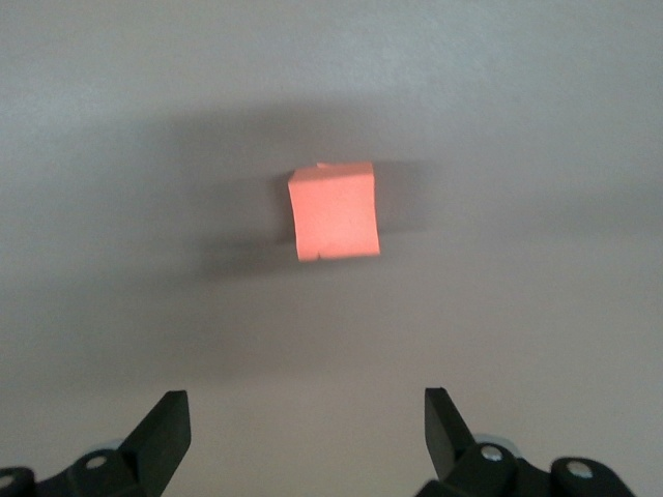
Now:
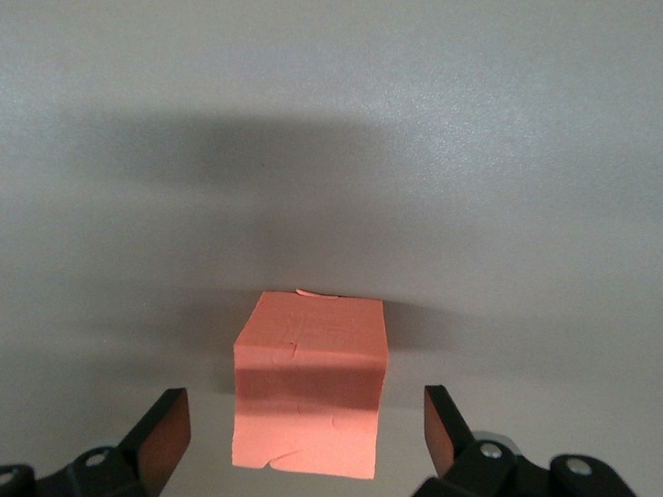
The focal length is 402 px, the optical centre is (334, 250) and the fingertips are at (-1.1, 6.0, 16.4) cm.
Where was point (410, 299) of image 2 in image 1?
[392, 157]
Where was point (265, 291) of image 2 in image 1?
[297, 168]
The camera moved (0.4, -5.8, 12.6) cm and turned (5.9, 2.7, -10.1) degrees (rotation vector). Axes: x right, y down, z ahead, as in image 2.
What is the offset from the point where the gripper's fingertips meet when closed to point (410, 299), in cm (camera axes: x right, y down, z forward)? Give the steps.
In image 1: (392, 157)
Lens distortion: small
With the camera's turn undone = (392, 157) rotated by (-5.9, -2.7, 10.1) degrees = (383, 210)
Shift in y = 210 - 299 = -89 px
Pixels from centre = 210 - 250 = -40 px
Depth = (focal length × move down - pixels from centre × move ahead) / shift = (402 × (-5.8) - (-40) × 12.6) / (-89) = (-2331.6 - (-504)) / (-89) = -1827.6 / (-89) = 20.5 cm
Right of the camera = (x - centre x) × depth / focal length = (410 - 334) × 20.5 / 402 = 3.9 cm
Down from the camera = (y - centre y) × depth / focal length = (299 - 250) × 20.5 / 402 = 2.5 cm
From the fingertips = (right, down, depth) - fingertips = (3.9, 2.5, 20.5) - (-1.1, 6.0, 16.4) = (5.0, -3.5, 4.1) cm
Would the fingertips close on that exact spot? no
